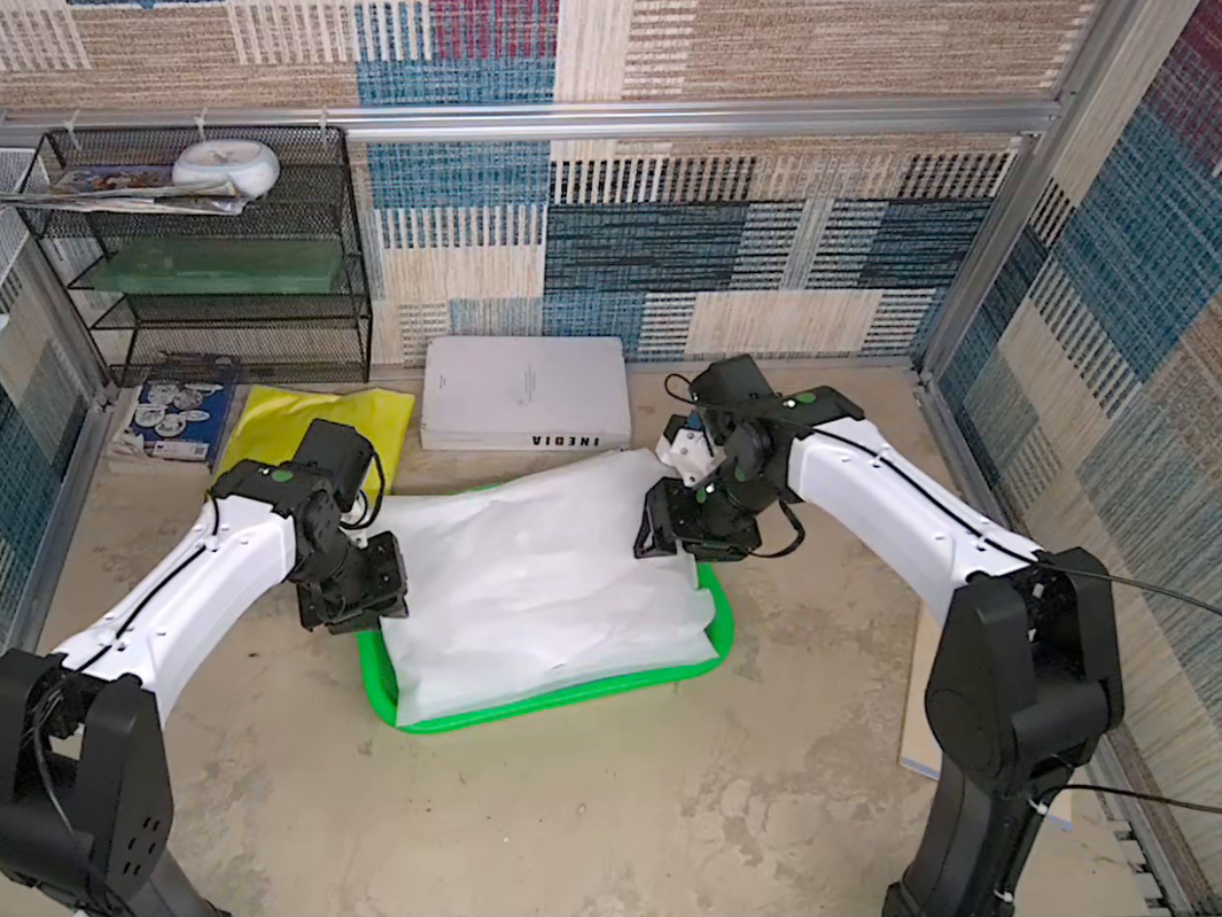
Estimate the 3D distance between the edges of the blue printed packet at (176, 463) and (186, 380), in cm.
12.9
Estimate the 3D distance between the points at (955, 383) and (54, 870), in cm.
120.8
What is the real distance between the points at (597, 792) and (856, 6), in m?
0.84
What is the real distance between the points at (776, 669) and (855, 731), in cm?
9.7
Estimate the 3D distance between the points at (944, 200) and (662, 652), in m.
0.68
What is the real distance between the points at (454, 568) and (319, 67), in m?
0.55
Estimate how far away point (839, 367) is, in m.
1.25
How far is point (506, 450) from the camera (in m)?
1.14
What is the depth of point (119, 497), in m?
1.10
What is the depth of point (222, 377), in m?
1.20
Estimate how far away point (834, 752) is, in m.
0.89
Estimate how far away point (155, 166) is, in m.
0.96
